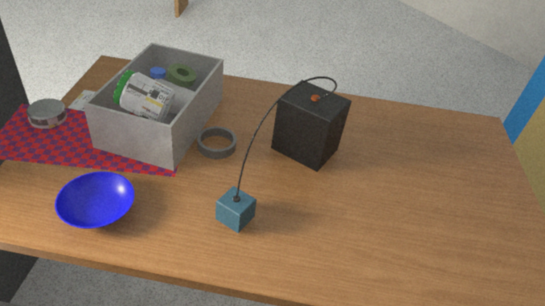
range the can at (47, 113) to the bowl at (94, 200) ... 0.29 meters
lens-to-can at (47, 113) distance ... 0.94 meters
the bowl at (94, 200) distance from lens ... 0.80 meters
foreground pick, the surface at (99, 192) vs the surface at (207, 116) ... the surface at (99, 192)
Distance (the surface at (99, 192), the surface at (141, 134)) ... 0.14 meters
measured depth of the surface at (166, 118) ... 1.02 meters
viewer distance to the surface at (141, 134) ... 0.85 meters
